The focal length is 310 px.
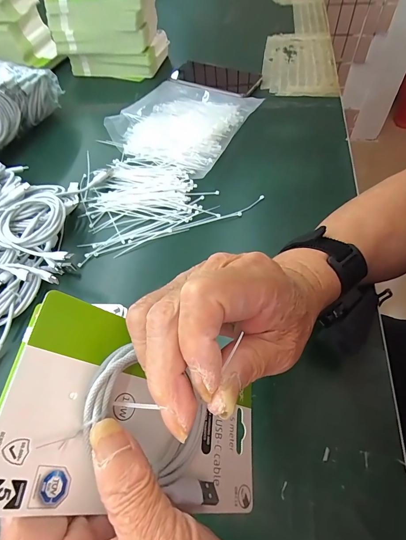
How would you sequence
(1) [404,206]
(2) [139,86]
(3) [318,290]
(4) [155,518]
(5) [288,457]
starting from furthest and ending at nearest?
1. (2) [139,86]
2. (1) [404,206]
3. (5) [288,457]
4. (3) [318,290]
5. (4) [155,518]

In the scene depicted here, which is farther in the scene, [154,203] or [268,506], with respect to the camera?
[154,203]

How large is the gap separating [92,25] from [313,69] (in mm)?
381

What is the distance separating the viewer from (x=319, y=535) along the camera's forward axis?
0.226 meters

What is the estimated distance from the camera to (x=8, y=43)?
540 millimetres

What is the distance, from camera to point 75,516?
14.6 centimetres

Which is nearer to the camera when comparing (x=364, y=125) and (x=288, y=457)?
(x=288, y=457)

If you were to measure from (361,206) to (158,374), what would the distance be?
252 mm

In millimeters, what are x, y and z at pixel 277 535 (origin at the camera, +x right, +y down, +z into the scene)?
(54, 192, 226)

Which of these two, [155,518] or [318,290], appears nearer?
[155,518]

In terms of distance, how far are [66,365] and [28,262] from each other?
239 millimetres

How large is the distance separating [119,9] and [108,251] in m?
0.407

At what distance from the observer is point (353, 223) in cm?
27.9

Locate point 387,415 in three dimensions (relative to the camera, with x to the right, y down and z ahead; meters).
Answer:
(0.154, 0.121, 0.261)

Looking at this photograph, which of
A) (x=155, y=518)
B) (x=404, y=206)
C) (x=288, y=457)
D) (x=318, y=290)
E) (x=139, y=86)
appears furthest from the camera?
(x=139, y=86)

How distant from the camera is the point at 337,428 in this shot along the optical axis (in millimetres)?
259

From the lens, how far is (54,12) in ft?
1.670

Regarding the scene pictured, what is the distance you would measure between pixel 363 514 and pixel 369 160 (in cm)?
169.7

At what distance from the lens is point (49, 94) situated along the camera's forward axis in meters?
0.508

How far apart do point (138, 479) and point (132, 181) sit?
0.373 m

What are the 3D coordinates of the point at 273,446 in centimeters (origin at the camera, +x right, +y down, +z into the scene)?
(5.7, 14.3, 25.3)

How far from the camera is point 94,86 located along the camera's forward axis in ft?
1.986

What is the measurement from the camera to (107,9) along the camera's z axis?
0.497 metres
